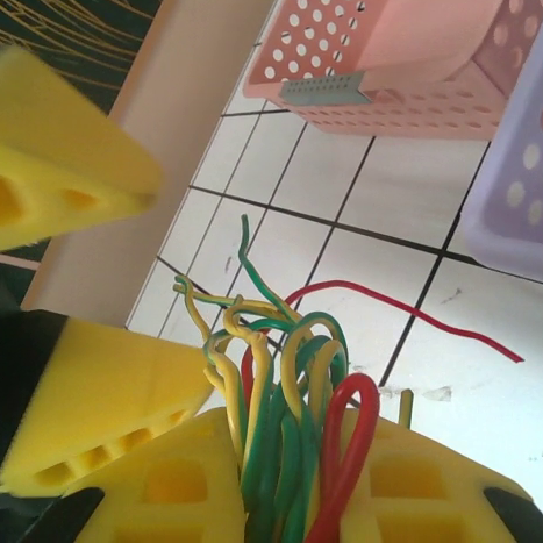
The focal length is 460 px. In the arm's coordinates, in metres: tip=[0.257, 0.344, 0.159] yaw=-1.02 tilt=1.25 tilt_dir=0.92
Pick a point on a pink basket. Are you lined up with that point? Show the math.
Pink basket: pixel (386, 49)
Spot straight below the gripper: (291, 438)
Offset right in the image ≈ -0.018 m (as if seen from straight overhead; perspective puts the point's pixel right of the landing spot)
Offset up in the image ≈ 0.323 m
Image right, in the arm's axes = (cos(yaw), sin(yaw)) = (cos(-1.02), sin(-1.02)) = (0.523, -0.852)
Image up, in the arm's axes = (-sin(yaw), cos(yaw)) = (0.852, 0.523)
Move = offset right · image right + offset up · image up = -0.018 · (0.523, -0.852) + 0.323 · (0.852, 0.523) = (0.266, 0.184) m
Goal = tip + move = (0.257, 0.344) + (0.266, 0.184) = (0.523, 0.528) m
Distance to move = √(0.266² + 0.184²) = 0.323 m
Lined up (within 0.02 m)? 0.323 ≥ 0.02, so no
